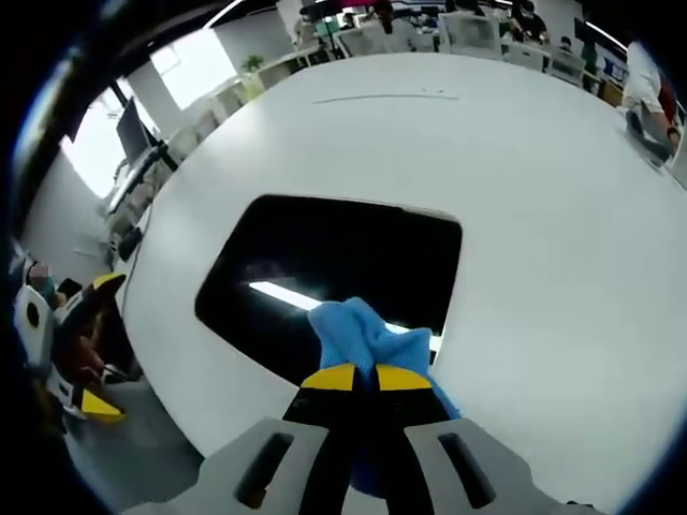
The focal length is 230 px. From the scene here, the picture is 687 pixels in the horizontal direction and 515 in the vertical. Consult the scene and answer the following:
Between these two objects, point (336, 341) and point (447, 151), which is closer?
point (336, 341)

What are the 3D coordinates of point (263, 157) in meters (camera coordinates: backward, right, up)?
(-0.316, -0.150, 0.169)

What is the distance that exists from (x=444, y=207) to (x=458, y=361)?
4.92 inches

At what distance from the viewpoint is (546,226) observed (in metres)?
0.15

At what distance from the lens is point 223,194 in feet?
0.96

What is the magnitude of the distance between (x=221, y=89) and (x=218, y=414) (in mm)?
5215

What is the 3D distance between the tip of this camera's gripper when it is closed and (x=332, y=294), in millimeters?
55

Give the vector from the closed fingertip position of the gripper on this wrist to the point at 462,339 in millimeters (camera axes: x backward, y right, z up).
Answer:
(0, 57, 5)

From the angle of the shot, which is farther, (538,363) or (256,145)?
(256,145)

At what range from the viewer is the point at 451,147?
22.1cm

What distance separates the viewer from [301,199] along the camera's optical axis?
22.3 cm

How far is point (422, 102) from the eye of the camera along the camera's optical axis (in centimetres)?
29.7

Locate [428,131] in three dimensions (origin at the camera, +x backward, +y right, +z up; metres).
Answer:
(-0.246, 0.093, 0.168)

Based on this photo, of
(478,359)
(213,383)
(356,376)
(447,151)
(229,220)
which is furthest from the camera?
(229,220)

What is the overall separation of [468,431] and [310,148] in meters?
0.33

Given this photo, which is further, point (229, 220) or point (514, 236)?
point (229, 220)

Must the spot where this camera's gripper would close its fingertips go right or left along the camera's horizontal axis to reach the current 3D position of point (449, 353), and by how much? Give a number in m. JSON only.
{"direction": "right", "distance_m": 0.047}

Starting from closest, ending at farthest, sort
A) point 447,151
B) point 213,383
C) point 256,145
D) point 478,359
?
point 478,359, point 213,383, point 447,151, point 256,145

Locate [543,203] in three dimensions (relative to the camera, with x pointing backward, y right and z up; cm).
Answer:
(-15.7, 18.1, 5.6)

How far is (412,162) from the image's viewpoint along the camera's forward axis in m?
0.22

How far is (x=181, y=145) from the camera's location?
3052mm

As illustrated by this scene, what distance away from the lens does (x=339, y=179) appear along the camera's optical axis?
0.23 meters

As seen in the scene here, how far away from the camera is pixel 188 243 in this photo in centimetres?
26.2

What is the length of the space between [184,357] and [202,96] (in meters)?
5.40

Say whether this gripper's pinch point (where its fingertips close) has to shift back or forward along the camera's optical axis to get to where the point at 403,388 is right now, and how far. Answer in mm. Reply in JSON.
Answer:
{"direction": "back", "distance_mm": 46}

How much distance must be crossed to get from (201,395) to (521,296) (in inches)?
11.07

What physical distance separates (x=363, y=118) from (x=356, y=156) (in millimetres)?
111
